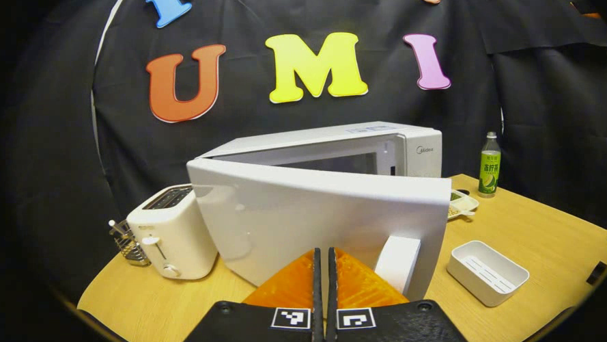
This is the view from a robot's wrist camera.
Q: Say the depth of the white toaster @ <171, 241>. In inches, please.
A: approx. 12.1 inches
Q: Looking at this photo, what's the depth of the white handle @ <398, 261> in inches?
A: approx. 4.3 inches
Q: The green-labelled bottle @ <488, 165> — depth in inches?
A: approx. 17.1 inches
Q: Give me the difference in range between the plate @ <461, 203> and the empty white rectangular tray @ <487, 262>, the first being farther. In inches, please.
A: approx. 8.4 inches
